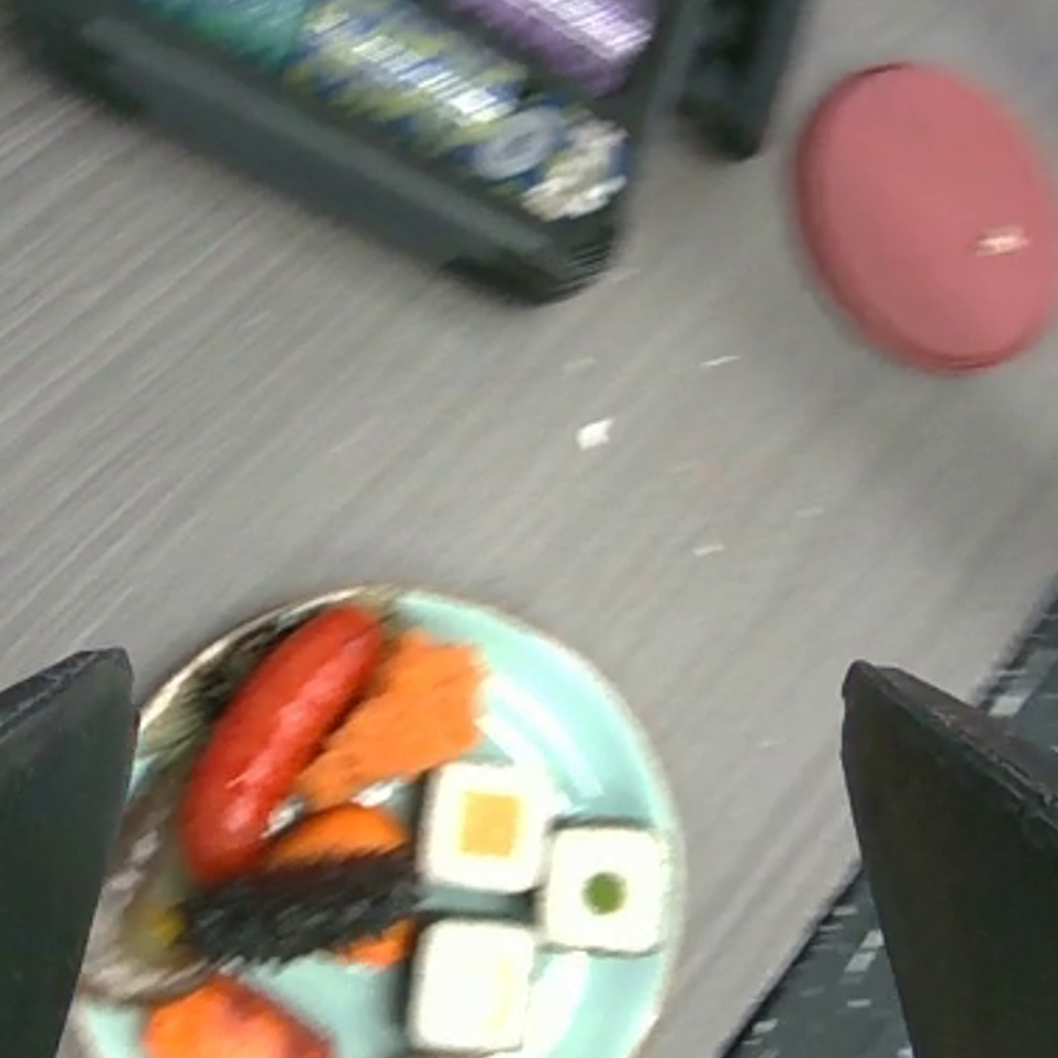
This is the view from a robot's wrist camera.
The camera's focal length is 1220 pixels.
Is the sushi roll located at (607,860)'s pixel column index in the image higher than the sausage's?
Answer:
yes
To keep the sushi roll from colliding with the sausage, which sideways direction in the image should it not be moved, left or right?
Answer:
left
